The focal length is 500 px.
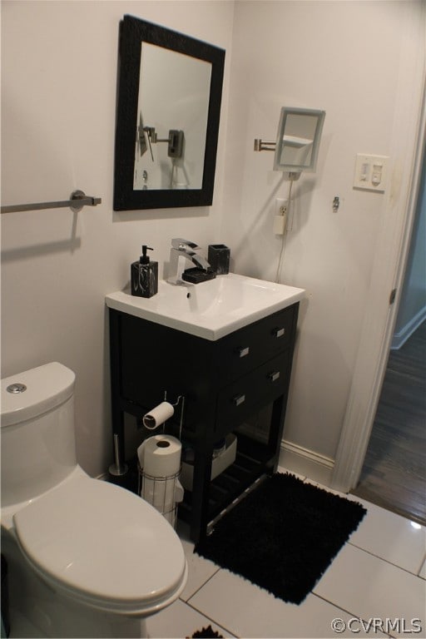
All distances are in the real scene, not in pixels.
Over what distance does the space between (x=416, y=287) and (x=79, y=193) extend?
325cm

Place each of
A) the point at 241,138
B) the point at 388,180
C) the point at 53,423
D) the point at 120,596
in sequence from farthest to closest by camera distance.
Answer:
the point at 241,138 > the point at 388,180 > the point at 53,423 > the point at 120,596

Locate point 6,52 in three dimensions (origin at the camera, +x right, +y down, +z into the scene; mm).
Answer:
(-530, -684, 1271)

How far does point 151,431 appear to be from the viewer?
6.77 feet

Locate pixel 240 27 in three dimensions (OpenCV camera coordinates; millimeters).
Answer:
(110, -1155, 1958)

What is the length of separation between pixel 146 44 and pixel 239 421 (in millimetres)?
1305

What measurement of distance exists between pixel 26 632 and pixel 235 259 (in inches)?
60.8

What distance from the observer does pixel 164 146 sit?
5.95 ft

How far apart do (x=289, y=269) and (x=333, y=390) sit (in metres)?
0.53

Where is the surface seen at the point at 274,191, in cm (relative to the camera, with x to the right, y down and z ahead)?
(25, -52, 201)

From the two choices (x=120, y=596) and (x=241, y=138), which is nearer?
(x=120, y=596)

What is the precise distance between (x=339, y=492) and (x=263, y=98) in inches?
64.8

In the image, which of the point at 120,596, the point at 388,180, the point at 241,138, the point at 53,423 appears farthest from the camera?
the point at 241,138

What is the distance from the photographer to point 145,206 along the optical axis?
179 cm

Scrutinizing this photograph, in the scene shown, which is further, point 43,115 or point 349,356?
point 349,356

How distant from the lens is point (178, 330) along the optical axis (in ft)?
5.24

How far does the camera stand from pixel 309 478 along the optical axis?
2.18 m

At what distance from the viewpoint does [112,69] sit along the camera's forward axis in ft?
5.11

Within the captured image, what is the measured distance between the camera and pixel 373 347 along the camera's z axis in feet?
6.24

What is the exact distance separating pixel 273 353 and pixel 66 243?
0.84 metres

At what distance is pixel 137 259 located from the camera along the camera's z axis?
1842 millimetres

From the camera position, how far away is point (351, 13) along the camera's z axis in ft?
5.60

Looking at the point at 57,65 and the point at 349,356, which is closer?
the point at 57,65
